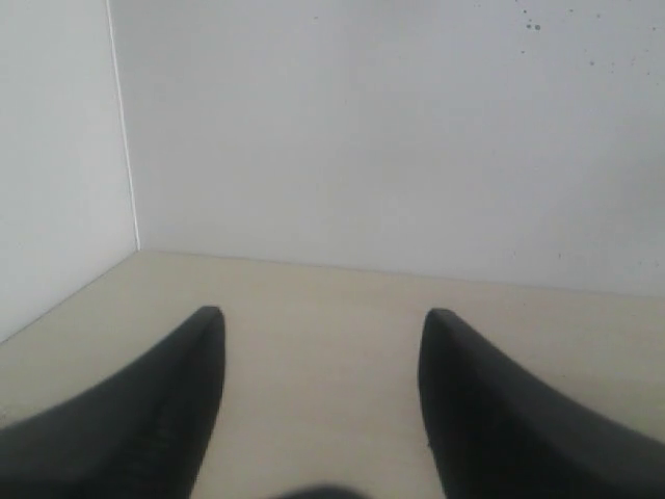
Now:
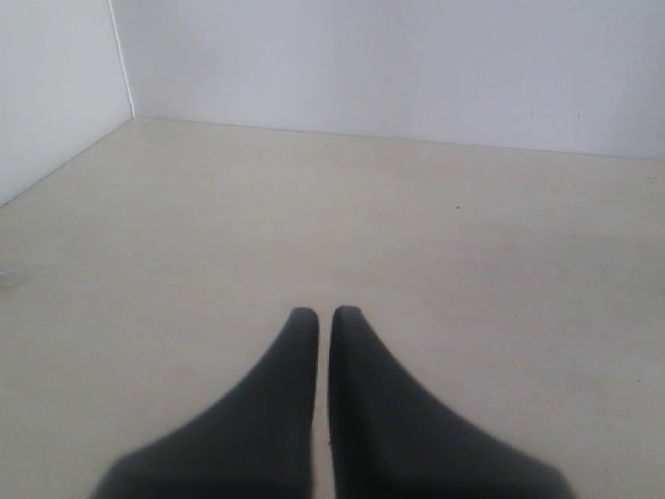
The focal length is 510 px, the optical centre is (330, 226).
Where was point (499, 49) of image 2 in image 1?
[485, 194]
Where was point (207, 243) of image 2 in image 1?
hidden
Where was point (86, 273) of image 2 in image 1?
hidden
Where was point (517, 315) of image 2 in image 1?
hidden
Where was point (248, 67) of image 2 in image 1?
[256, 207]
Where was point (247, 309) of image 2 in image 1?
[247, 457]
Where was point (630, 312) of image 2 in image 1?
hidden
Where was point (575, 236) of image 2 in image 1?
[573, 377]
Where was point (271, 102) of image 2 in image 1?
[276, 238]
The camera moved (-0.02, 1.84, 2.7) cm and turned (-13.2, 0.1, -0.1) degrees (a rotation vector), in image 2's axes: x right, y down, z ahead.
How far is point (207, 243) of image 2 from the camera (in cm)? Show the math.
Same point in image 1: hidden, so can't triangulate
Depth by eye: about 49.9 cm
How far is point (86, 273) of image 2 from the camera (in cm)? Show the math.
Same point in image 1: hidden, so can't triangulate
Depth by eye: about 46.2 cm
